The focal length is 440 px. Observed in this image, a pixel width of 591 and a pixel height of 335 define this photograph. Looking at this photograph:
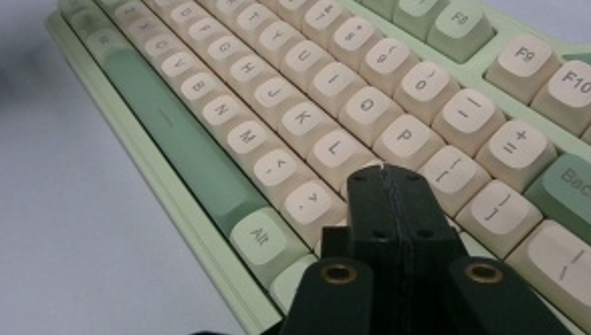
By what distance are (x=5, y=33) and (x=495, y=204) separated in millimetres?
325

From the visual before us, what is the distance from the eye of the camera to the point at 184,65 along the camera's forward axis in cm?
19.3

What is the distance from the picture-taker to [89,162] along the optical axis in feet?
0.72

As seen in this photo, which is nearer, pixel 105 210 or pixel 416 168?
pixel 416 168

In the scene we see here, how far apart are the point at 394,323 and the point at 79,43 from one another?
22.3 centimetres

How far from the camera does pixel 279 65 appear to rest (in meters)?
0.18

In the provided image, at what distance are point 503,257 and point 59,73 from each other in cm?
25.7

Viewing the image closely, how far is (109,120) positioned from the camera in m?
0.20

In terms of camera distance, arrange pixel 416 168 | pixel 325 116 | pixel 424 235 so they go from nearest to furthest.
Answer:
pixel 424 235, pixel 416 168, pixel 325 116

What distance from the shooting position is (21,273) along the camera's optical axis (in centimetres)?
19.6

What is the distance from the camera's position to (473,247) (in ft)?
0.39

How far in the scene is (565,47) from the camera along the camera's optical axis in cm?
14.2

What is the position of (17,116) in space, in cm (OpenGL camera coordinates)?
(-15.0, 2.8, -25.6)

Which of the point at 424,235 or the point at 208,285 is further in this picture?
the point at 208,285

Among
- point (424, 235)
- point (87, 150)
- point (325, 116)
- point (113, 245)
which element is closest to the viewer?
point (424, 235)

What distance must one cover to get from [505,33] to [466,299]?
126 mm

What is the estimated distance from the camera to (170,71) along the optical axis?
0.19m

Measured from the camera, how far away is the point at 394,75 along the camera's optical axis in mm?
153

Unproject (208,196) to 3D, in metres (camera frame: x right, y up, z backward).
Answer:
(-0.029, -0.010, -0.155)

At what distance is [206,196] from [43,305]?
0.09 metres

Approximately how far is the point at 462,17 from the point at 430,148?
2.07 inches

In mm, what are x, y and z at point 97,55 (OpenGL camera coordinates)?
(-93, 53, -220)

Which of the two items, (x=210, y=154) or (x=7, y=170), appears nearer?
(x=210, y=154)
